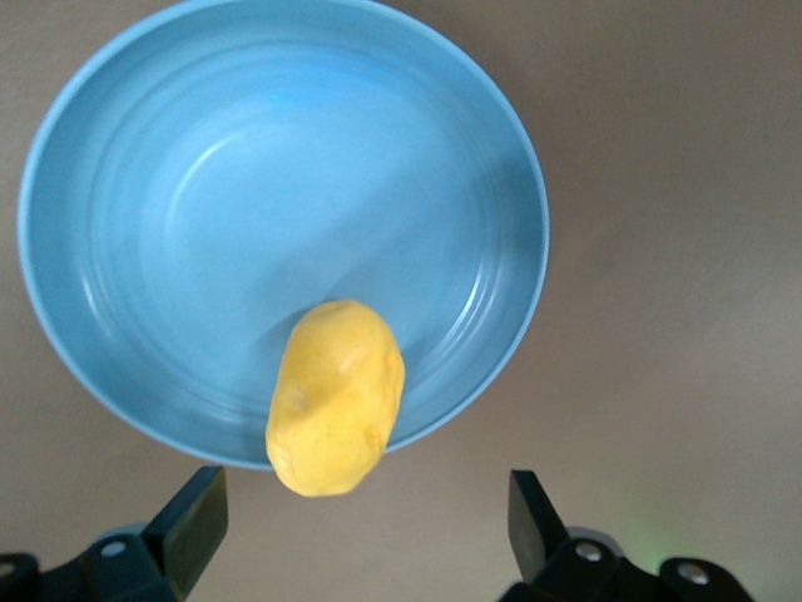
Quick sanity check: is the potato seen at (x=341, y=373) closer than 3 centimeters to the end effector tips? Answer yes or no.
no
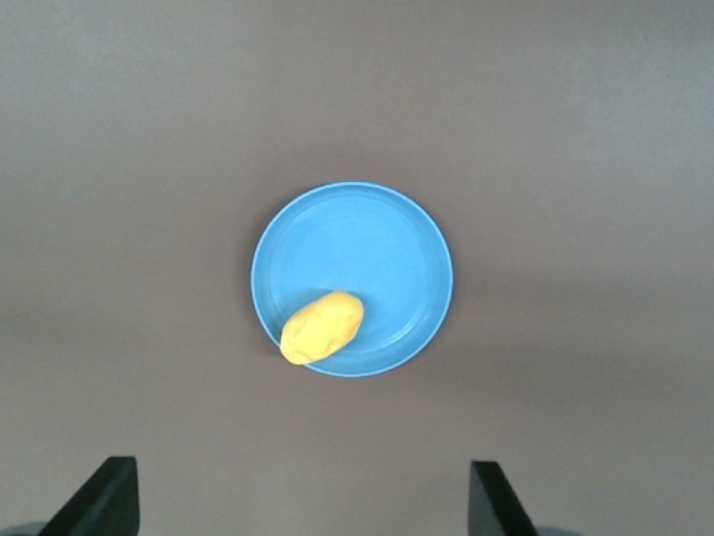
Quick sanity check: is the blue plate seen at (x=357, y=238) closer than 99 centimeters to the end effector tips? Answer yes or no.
yes
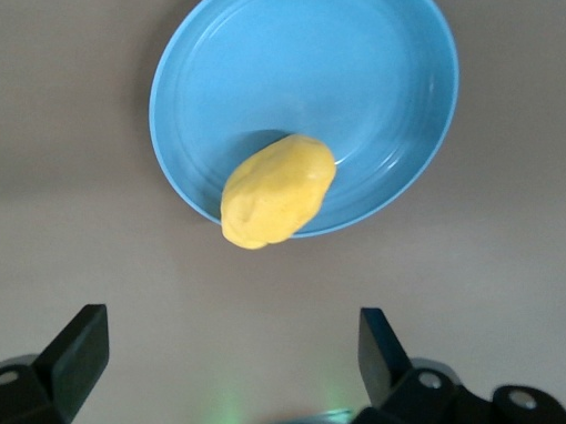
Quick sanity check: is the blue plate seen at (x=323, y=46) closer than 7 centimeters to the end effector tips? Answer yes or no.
no
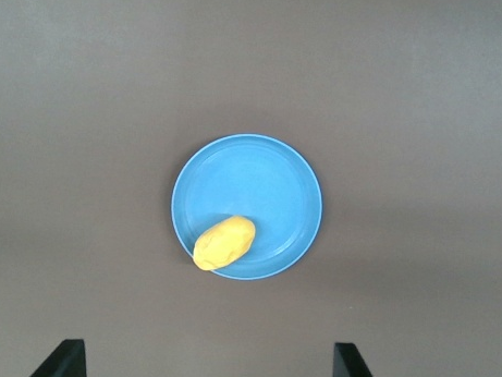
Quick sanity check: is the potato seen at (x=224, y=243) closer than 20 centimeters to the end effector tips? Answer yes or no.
no
